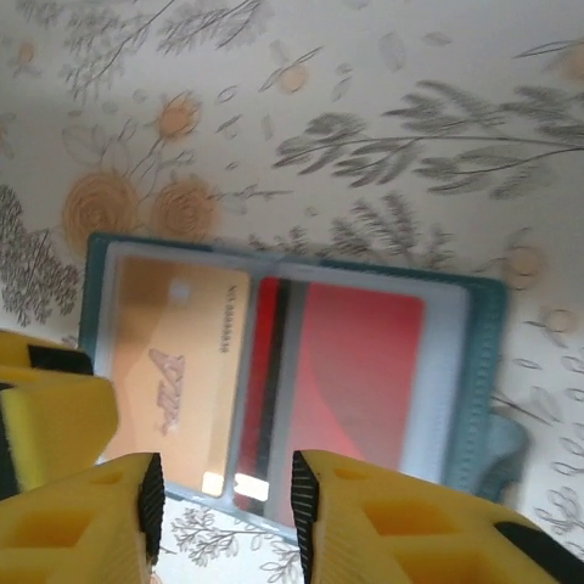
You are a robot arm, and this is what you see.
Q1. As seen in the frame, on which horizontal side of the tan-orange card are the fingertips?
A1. Right.

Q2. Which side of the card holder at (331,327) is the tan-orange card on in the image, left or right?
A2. Left.

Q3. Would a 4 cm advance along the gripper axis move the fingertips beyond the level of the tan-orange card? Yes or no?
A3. No.

